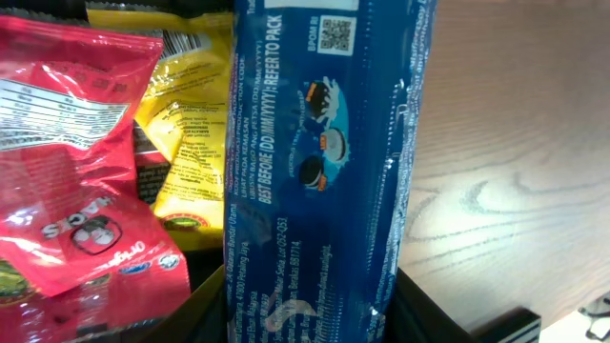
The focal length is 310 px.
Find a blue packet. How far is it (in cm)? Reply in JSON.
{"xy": [331, 56], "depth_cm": 5.3}
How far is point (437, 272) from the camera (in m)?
0.331
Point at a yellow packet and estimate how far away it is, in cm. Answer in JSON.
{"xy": [181, 115], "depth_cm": 15.4}
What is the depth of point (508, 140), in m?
0.337
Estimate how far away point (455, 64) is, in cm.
28.3
